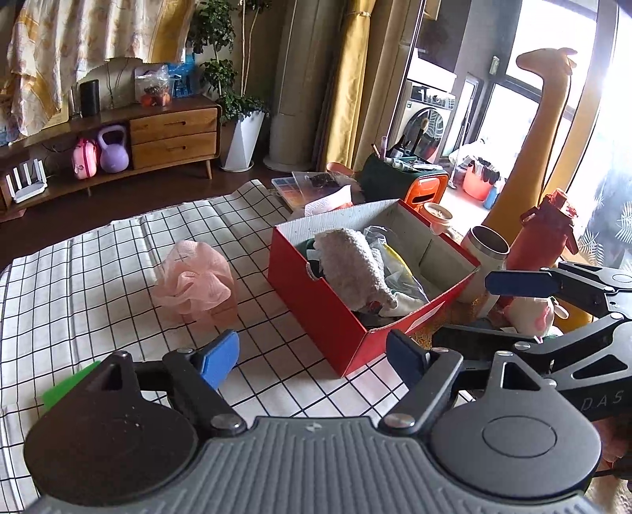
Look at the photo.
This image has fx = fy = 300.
Ranking point (410, 253) and point (446, 138) by distance from the camera, which comes out farther?
Point (446, 138)

What depth does the camera see point (155, 167) at? (Unit: m)
~1.38 meters

Where along the depth axis is point (237, 30), counting from the camera? (Unit: m)
~1.23 meters

what depth is point (217, 87) at
(Unit: m)
~1.42 meters

Give me the depth of point (253, 126). (Unit: m)
~1.61 meters

Report the depth value at point (357, 246). (Unit: m)
~0.37 meters

distance from point (357, 246) to point (155, 167)? (Unit: m)
~1.44 meters

